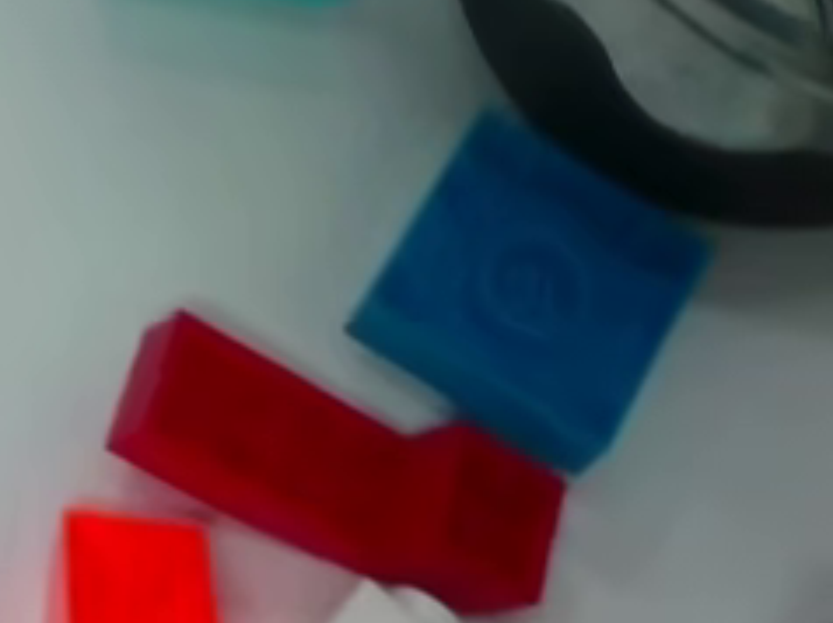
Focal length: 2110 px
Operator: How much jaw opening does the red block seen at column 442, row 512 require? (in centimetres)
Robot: 1.7
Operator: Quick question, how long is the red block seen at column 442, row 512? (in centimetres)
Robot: 5.0
